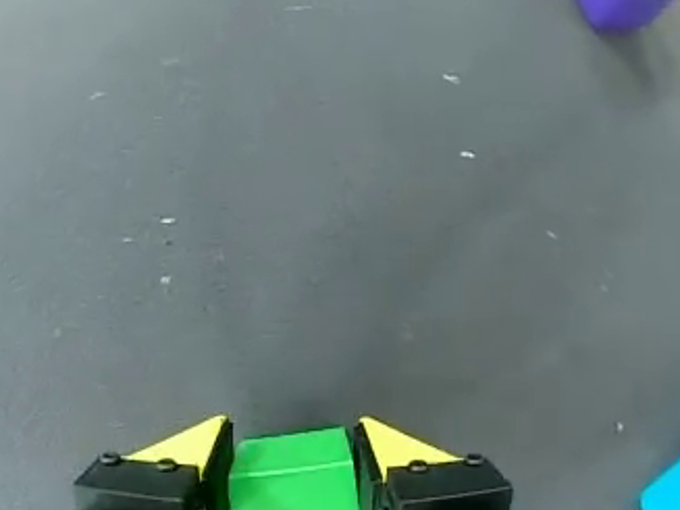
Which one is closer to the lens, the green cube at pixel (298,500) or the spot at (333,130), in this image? The green cube at pixel (298,500)
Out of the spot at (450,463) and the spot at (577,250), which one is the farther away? The spot at (577,250)
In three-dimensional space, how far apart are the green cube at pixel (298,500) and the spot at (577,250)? 10.9 cm
